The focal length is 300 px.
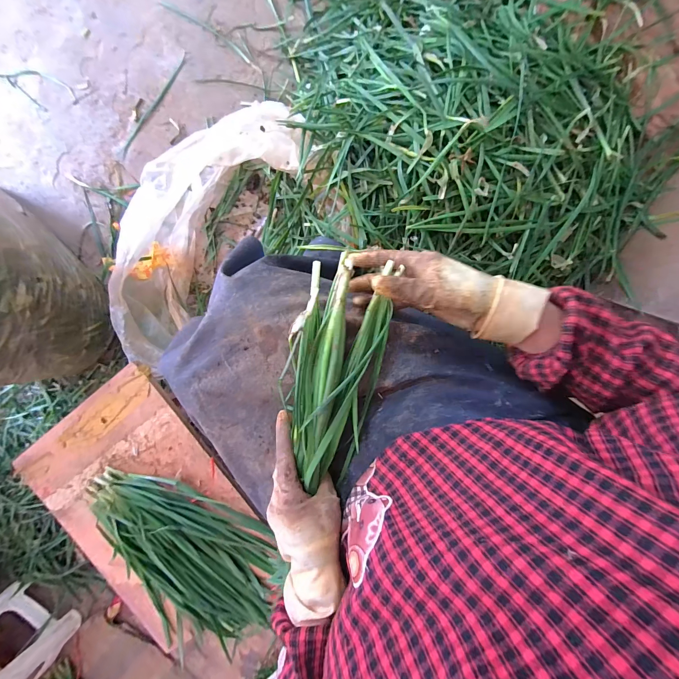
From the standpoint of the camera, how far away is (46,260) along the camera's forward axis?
657 millimetres

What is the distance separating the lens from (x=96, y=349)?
76.7cm

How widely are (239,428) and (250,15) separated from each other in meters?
0.880

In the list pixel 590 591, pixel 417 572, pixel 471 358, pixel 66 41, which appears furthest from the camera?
pixel 66 41

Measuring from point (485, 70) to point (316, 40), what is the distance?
1.272 feet

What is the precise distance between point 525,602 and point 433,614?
6.1 centimetres

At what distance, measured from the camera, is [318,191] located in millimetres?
586

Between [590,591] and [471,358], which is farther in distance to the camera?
[471,358]

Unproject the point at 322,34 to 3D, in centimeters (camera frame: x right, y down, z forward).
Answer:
(-3.6, -65.6, 64.9)

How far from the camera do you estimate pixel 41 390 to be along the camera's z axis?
33.24 inches

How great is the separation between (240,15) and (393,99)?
1.467 ft

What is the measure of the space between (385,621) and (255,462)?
0.744ft

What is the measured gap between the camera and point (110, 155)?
29.63 inches

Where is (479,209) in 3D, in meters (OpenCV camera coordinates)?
(0.240, -0.223, 0.517)

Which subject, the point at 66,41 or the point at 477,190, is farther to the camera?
the point at 66,41

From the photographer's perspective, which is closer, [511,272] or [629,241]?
[511,272]

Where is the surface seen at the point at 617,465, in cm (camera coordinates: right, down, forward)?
(20.5, 9.3, 22.3)

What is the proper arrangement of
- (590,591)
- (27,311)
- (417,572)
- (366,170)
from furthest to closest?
(27,311) > (366,170) > (417,572) > (590,591)

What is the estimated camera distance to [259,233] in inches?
29.15

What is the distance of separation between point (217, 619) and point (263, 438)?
0.452 metres

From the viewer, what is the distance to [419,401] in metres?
0.339

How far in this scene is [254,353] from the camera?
34.7cm

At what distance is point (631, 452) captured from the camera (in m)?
0.222
